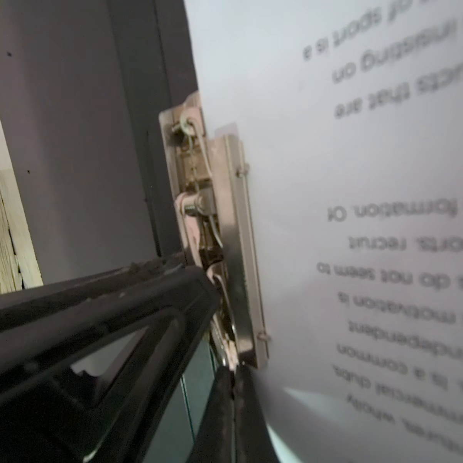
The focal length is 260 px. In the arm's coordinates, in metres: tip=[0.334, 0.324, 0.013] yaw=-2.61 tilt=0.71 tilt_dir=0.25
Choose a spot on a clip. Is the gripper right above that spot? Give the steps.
Clip: at (237, 240)
Where the gripper would land: (241, 367)
Gap right in the image ~ 0.002 m
Gap up in the image ~ 0.050 m
Image right, in the arm's axes = (cos(yaw), sin(yaw)) = (cos(-2.61), sin(-2.61)) = (-0.862, -0.507)
Image up, in the arm's axes = (-sin(yaw), cos(yaw)) = (0.507, -0.862)
Move = gap right * image right + gap up * image up = 0.002 * (-0.862, -0.507) + 0.050 * (0.507, -0.862) = (0.024, -0.044) m
Goal = tip + move = (0.334, 0.324) + (0.024, -0.044) = (0.358, 0.280) m
Distance to move = sqrt(0.024**2 + (-0.044)**2) = 0.050 m
Lined up (within 0.02 m)? 0.050 >= 0.02, so no
